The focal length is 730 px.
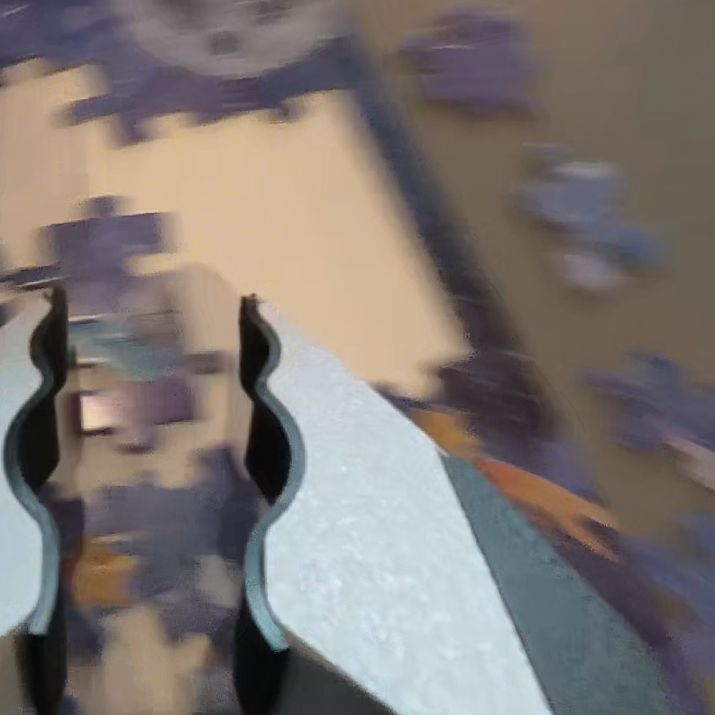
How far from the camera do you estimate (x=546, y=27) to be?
0.237 meters

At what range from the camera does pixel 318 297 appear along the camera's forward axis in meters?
0.189

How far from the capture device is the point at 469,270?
20.5 centimetres

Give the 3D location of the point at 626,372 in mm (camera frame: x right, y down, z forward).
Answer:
(63, 4, 211)

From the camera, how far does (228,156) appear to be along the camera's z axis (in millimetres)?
191

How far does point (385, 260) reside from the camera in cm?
19.8

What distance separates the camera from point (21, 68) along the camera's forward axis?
0.178m

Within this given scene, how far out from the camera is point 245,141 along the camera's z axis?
195 mm

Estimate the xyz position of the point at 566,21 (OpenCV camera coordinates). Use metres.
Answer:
(0.056, -0.099, 0.241)

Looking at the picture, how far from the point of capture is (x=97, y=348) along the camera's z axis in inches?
6.49

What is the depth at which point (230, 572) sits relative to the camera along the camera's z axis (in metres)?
0.162
